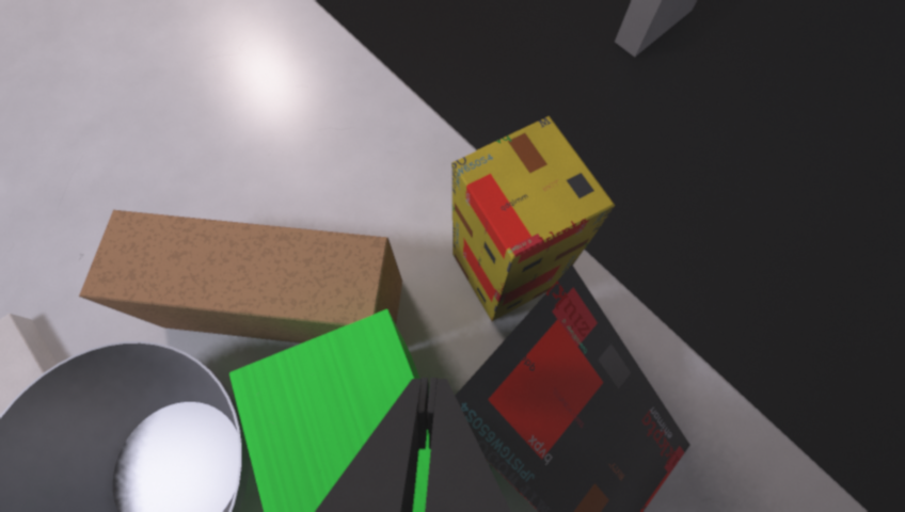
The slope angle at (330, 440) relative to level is 0°.
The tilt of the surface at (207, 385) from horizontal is 65°.
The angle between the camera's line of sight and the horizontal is 69°.
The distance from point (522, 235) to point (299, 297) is 111 mm.
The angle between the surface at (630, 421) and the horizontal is 40°.
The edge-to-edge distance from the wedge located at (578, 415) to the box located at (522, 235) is 9 mm.
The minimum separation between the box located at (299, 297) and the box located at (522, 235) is 37 mm.
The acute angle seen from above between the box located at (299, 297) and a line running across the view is 6°.
